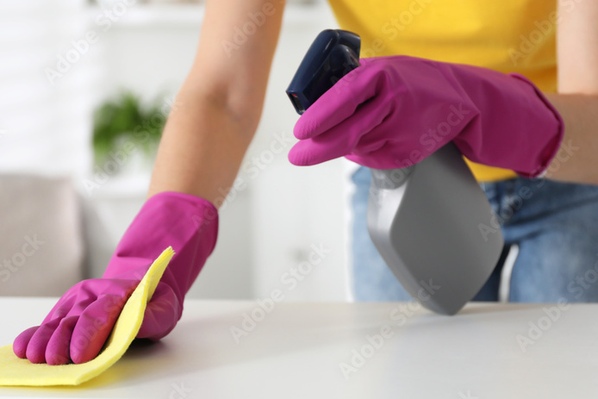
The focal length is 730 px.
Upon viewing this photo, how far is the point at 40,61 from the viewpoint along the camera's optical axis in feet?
9.00

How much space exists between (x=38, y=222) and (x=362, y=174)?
5.65 ft

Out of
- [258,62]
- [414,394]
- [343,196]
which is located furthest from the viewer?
[343,196]

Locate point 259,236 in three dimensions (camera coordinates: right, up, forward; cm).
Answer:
(-15, -14, 284)

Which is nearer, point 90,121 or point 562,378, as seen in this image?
point 562,378

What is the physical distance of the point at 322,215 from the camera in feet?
9.01

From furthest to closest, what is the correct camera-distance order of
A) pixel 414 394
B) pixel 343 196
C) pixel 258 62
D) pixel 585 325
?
pixel 343 196, pixel 258 62, pixel 585 325, pixel 414 394

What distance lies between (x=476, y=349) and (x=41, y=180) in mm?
2187

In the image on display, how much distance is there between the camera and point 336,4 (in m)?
0.94

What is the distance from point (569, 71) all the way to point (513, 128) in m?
0.15

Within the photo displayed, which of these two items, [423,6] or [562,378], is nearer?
[562,378]

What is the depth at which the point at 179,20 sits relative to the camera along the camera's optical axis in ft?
9.11

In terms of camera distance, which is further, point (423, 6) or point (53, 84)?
point (53, 84)

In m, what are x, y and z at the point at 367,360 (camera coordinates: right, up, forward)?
(0.05, -0.12, 0.54)

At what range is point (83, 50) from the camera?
2817 millimetres

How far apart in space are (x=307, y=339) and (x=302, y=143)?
0.16 meters

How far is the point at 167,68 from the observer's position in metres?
2.96

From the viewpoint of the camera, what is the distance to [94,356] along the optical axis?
1.77 feet

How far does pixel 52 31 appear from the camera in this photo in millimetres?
2752

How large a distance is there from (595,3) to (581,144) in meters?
0.14

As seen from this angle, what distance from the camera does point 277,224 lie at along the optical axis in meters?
2.80

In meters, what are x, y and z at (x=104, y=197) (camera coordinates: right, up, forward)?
(-0.71, 0.01, 2.72)

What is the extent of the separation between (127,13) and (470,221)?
2387 mm
